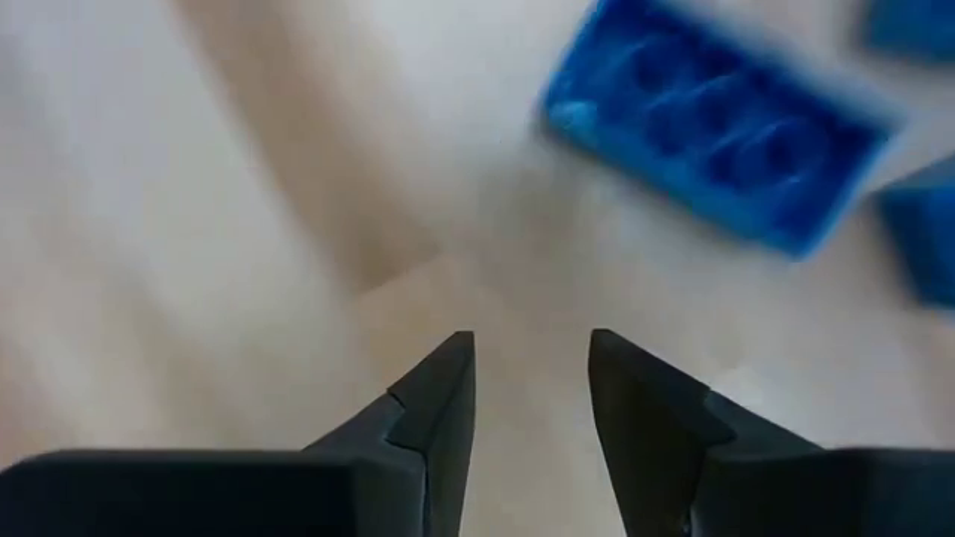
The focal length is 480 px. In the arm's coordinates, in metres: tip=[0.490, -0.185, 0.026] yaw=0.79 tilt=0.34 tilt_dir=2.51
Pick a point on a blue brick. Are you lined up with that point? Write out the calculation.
Blue brick: pixel (906, 27)
Spot straight below the gripper: (528, 337)
Offset right in the image ≈ 0.088 m
Offset up in the image ≈ 0.076 m
Image right, in the arm's axes = (cos(yaw), sin(yaw)) = (cos(0.79), sin(0.79)) = (0.704, 0.710)
Image up, in the arm's axes = (-sin(yaw), cos(yaw)) = (-0.710, 0.704)
Move = offset right × image right + offset up × image up = 0.088 × (0.704, 0.710) + 0.076 × (-0.710, 0.704) = (0.008, 0.116) m
New position = tip + move = (0.490, -0.185) + (0.008, 0.116) = (0.498, -0.069) m
Distance to move = √(0.008² + 0.116²) = 0.116 m
Lined up (within 0.02 m)? 0.116 ≥ 0.02, so no
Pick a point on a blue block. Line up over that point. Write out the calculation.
Blue block: pixel (916, 202)
Spot straight below the gripper: (528, 337)
Offset right in the image ≈ 0.092 m
Offset up in the image ≈ 0.035 m
Image right, in the arm's axes = (cos(yaw), sin(yaw)) = (cos(0.79), sin(0.79)) = (0.704, 0.710)
Image up, in the arm's axes = (-sin(yaw), cos(yaw)) = (-0.710, 0.704)
Move = offset right × image right + offset up × image up = 0.092 × (0.704, 0.710) + 0.035 × (-0.710, 0.704) = (0.040, 0.090) m
New position = tip + move = (0.490, -0.185) + (0.040, 0.090) = (0.530, -0.095) m
Distance to move = √(0.040² + 0.090²) = 0.098 m
Lined up before moving (within 0.02 m)? 0.098 ≥ 0.02, so no
